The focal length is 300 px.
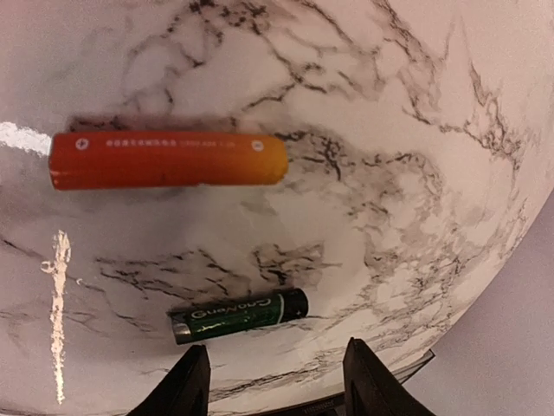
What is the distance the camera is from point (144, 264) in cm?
6.8

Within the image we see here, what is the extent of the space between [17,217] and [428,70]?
10.8 centimetres

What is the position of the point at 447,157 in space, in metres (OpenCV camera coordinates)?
(0.063, -0.017, 0.093)

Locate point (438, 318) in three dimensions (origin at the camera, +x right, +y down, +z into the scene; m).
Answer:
(0.142, 0.095, 0.213)

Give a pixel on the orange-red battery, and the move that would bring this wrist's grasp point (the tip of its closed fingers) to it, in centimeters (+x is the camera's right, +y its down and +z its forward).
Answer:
(169,159), offset (-1.9, -5.9, -4.7)

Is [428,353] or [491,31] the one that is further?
[428,353]

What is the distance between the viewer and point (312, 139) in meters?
0.068

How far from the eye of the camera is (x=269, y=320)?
0.086 metres

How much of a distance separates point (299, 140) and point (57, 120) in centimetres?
5.1

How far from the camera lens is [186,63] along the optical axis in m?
0.048

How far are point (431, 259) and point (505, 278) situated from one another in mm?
221

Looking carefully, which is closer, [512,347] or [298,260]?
[298,260]

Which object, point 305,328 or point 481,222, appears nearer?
point 305,328

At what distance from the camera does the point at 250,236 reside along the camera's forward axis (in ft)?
0.250

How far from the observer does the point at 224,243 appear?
74mm

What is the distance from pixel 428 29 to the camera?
6.2cm

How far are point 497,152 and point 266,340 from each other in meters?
0.132

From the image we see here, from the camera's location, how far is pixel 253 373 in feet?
0.410

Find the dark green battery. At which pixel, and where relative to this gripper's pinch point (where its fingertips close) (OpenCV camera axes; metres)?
[240,315], offset (-0.011, -0.020, -0.012)
